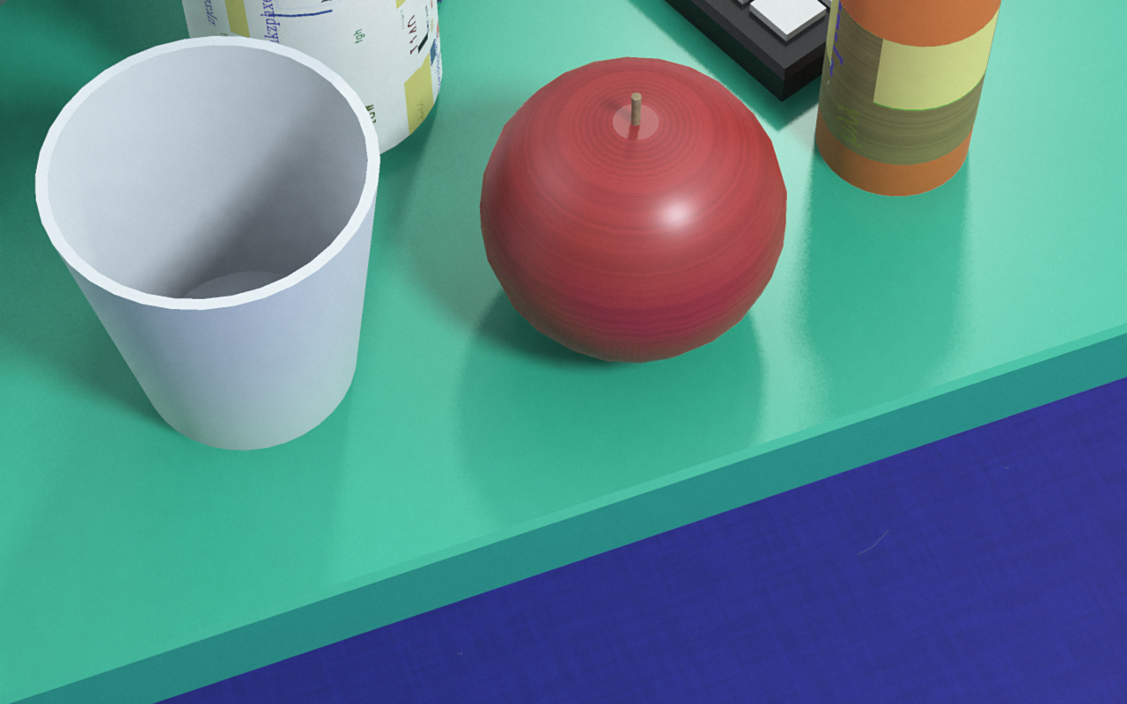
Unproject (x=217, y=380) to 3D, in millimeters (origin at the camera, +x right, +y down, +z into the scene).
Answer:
(-88, 7, 599)

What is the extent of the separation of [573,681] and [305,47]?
0.720m

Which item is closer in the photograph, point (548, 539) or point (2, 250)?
point (548, 539)

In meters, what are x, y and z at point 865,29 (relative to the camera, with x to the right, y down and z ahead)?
(0.081, -0.087, 0.634)

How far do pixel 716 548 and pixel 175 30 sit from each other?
2.276ft

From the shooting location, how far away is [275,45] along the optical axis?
606 mm

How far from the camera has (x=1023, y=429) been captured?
4.568ft

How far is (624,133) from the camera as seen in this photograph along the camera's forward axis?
1.977 feet

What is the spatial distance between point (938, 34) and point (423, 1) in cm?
14.3

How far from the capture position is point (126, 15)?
28.59 inches

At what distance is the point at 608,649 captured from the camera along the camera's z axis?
4.320 feet

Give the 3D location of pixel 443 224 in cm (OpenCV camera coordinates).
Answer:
(-3.5, -3.7, 68.2)

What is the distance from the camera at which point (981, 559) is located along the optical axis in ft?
4.414

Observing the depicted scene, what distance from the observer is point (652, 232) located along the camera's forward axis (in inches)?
23.51

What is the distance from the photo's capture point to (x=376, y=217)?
2.241 feet

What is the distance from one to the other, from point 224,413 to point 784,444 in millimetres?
151

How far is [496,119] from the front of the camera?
0.703 metres

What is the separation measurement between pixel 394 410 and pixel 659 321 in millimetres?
84

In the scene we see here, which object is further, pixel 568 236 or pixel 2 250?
pixel 2 250

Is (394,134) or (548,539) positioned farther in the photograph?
(394,134)

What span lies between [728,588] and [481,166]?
0.681m
